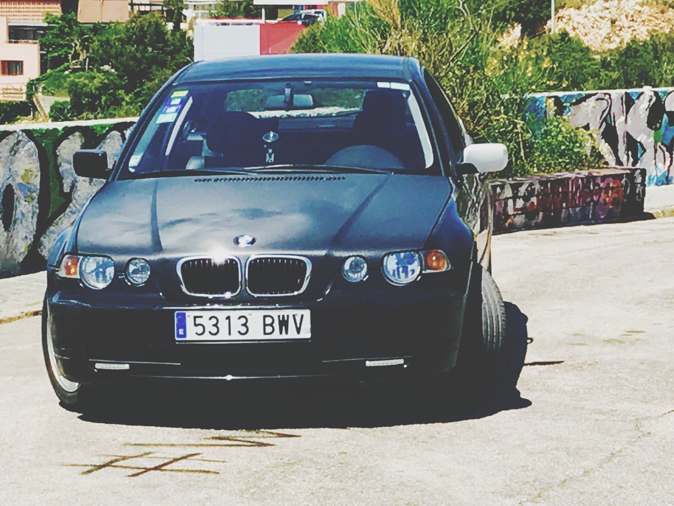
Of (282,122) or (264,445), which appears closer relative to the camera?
(264,445)

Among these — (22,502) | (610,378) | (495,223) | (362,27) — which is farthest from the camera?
(362,27)

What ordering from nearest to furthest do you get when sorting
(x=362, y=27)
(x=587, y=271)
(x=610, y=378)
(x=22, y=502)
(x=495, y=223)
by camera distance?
(x=22, y=502) < (x=610, y=378) < (x=587, y=271) < (x=495, y=223) < (x=362, y=27)

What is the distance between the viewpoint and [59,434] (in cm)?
589

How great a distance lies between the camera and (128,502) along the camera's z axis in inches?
189

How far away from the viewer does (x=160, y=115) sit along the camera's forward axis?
7.21 meters

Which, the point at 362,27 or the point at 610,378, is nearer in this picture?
the point at 610,378

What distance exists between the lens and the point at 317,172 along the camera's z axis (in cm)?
655

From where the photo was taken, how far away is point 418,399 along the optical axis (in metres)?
6.30

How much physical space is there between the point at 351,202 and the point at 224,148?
110 centimetres

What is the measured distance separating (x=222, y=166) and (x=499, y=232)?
27.4ft

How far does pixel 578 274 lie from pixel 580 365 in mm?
3799

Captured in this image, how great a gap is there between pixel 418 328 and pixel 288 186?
97 centimetres

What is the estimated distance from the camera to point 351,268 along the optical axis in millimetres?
5633

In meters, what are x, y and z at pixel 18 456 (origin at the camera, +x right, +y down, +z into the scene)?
(-1.23, 0.78, 5.53)

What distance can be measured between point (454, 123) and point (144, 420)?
8.64 ft

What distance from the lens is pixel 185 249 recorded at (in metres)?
5.66

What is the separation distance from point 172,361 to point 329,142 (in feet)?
5.42

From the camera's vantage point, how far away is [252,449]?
18.0 ft

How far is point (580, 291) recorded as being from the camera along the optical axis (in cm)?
998

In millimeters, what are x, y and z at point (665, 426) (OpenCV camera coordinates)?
(1323, 699, 5793)

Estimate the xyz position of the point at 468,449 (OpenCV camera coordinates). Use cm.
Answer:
(50, 74, 544)
